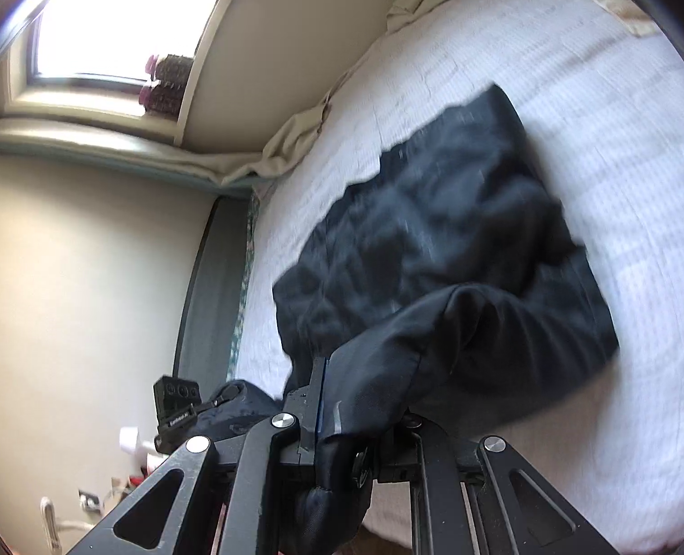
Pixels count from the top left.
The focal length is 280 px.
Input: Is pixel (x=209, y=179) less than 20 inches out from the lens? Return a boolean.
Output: false
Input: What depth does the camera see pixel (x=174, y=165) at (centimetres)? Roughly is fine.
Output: 98 centimetres
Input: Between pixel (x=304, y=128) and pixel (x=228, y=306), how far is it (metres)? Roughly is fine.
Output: 0.78 metres
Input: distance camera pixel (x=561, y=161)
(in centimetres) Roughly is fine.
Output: 18 centimetres
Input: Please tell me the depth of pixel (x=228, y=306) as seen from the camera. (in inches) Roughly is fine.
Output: 45 inches
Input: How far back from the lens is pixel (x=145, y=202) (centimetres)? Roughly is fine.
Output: 112 centimetres
